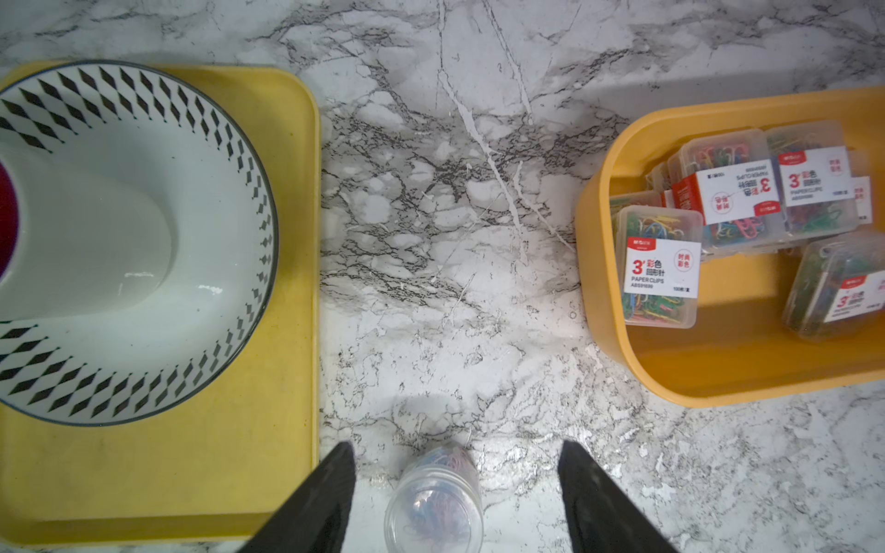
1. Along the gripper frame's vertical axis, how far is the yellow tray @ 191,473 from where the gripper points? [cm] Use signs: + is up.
-12.1
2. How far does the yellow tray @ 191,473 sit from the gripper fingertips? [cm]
23.1
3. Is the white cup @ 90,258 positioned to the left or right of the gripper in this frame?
left
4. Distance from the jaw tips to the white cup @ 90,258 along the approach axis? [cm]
8.5
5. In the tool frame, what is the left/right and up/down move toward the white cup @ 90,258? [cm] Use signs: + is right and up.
(-18.6, 2.7)
